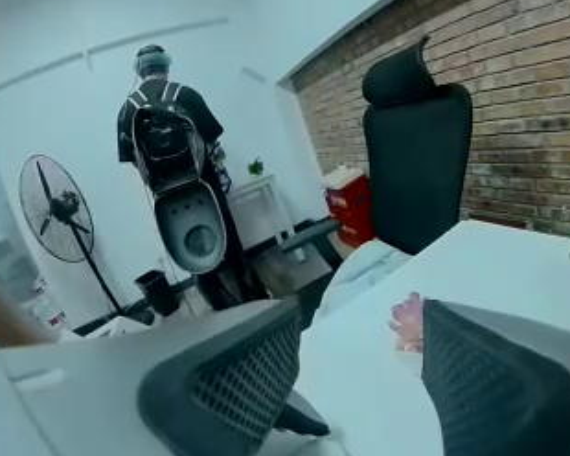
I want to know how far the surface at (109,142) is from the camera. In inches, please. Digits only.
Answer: 82.1
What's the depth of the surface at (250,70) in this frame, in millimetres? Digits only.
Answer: 2193
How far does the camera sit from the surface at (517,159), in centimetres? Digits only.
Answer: 76.2
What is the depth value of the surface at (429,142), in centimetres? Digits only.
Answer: 64.9
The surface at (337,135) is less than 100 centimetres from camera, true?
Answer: No.
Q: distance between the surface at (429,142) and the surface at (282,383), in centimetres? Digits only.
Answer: 72.1
